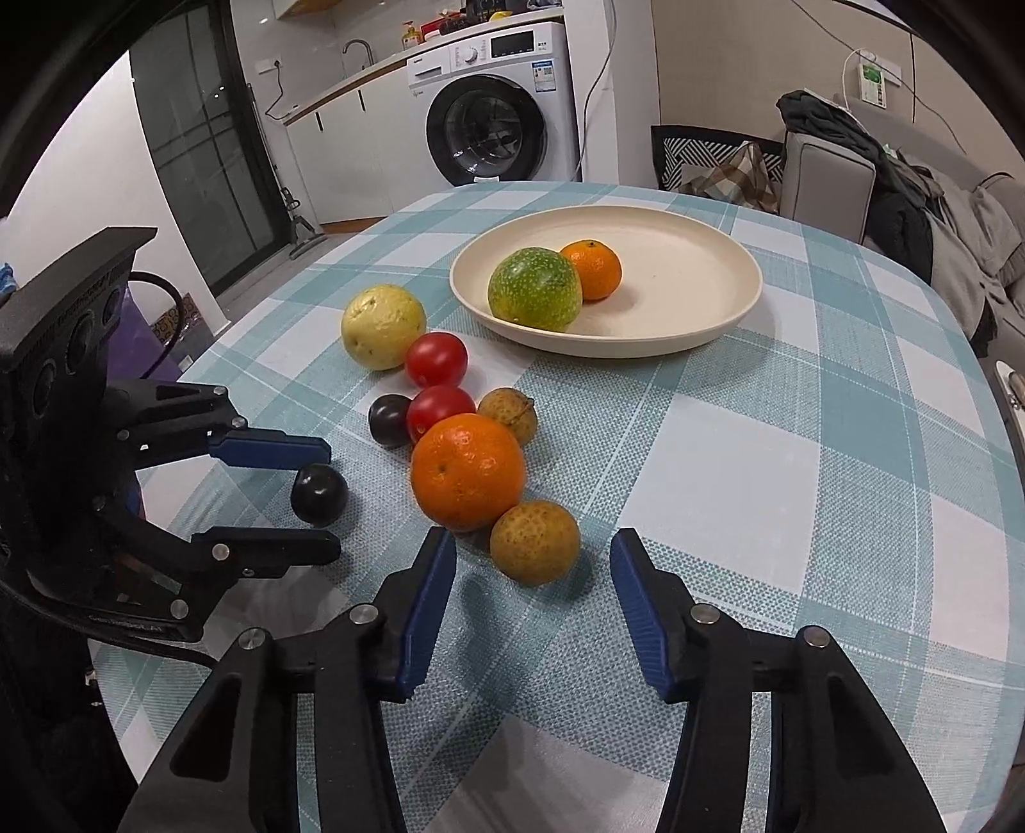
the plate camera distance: 23 centimetres
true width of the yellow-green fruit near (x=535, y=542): 3 centimetres
